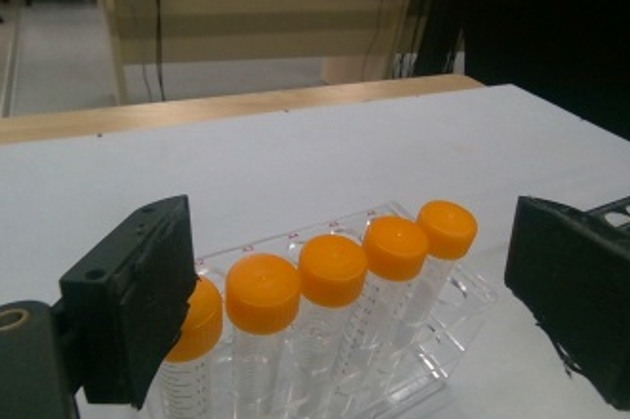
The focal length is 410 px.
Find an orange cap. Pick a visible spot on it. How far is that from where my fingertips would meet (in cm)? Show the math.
Where the fingertips would meet: pixel (344, 220), depth ≈ 11.2 cm
Orange cap: pixel (261, 277), depth ≈ 11.3 cm
Ahead = object depth - fingertip depth = 11.3 - 11.2 = 0.1 cm
Right of the fingertips ≈ -2.3 cm
Down from the fingertips ≈ 1.5 cm
Distance = √(ahead² + right² + down²) = √(0.1² + (-2.3)² + 1.5²) = 2.7 cm
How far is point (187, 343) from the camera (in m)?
0.10
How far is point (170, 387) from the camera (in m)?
0.11
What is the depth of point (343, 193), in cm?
36.3
